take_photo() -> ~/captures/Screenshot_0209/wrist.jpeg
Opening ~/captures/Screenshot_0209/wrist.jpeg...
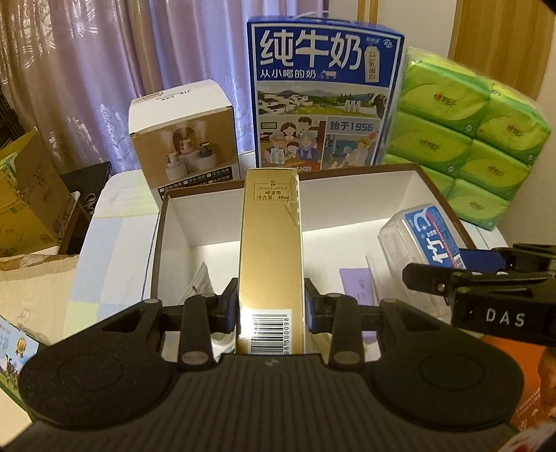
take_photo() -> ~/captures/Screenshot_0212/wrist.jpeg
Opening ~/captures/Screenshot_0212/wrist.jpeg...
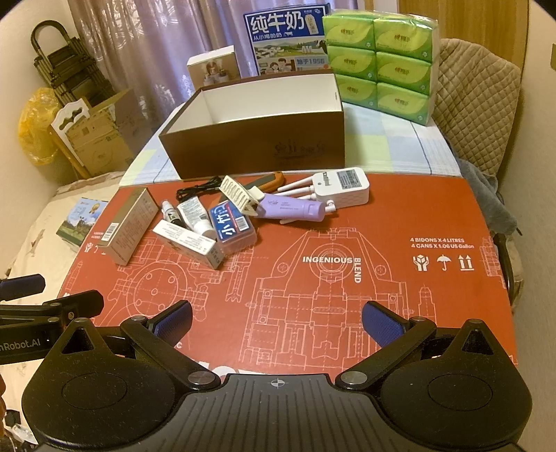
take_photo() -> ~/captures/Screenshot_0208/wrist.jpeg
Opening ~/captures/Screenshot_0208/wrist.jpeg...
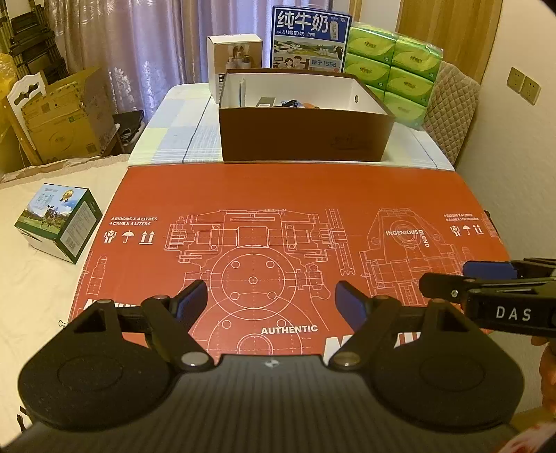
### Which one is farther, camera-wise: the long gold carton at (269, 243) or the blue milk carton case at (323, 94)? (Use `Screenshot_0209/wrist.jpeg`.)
Comparing the long gold carton at (269, 243) with the blue milk carton case at (323, 94), the object at greater depth is the blue milk carton case.

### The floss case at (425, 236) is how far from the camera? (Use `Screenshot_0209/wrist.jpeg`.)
The camera sees the floss case at (425, 236) at a depth of 16.3 cm.

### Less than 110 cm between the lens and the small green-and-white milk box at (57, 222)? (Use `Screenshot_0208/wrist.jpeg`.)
yep

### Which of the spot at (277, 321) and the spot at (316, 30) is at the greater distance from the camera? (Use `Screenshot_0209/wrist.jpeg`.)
For the spot at (277, 321) versus the spot at (316, 30), the deeper object is the spot at (316, 30).

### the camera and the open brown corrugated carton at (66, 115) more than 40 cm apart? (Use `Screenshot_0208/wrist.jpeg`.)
yep

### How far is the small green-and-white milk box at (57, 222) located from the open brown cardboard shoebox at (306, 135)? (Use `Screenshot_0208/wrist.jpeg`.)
The distance of the small green-and-white milk box at (57, 222) from the open brown cardboard shoebox at (306, 135) is about 70.4 cm.

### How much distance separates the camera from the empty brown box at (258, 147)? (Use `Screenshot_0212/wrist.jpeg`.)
The empty brown box at (258, 147) has a depth from the camera of 43.5 cm.

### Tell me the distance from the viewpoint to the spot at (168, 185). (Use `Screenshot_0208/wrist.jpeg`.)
The spot at (168, 185) lies at roughly 45.2 cm from the camera.

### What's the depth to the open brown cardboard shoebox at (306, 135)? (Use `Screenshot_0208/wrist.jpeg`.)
In camera coordinates, the open brown cardboard shoebox at (306, 135) has a depth of 46.7 cm.

